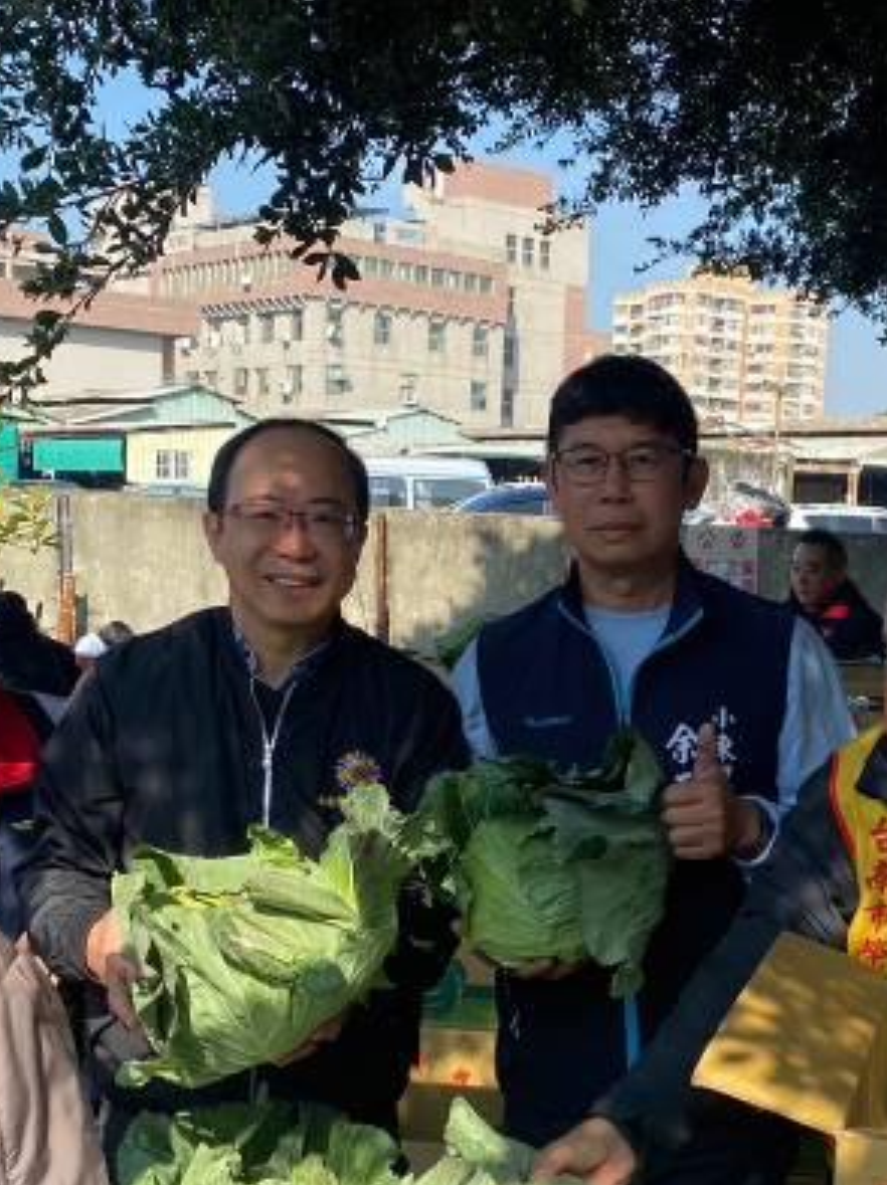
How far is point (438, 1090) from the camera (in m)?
4.23
